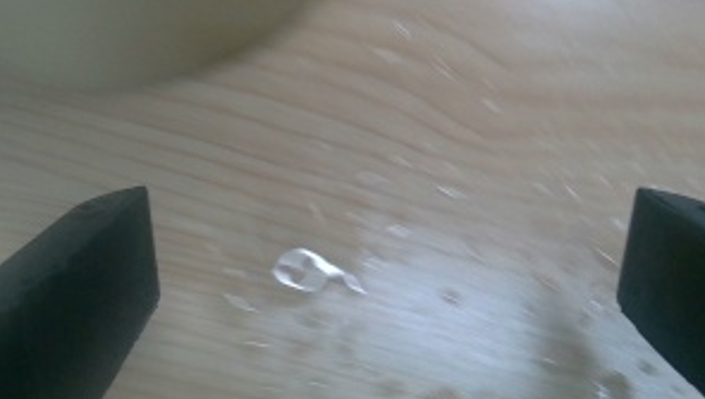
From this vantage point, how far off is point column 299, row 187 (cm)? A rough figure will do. 13 cm.
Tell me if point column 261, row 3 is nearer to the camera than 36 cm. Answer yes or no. Yes.
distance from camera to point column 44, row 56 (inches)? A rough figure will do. 6 in.
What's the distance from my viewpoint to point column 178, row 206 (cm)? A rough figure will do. 13 cm.
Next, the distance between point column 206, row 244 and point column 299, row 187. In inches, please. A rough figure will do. 1 in.
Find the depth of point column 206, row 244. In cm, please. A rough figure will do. 12 cm.
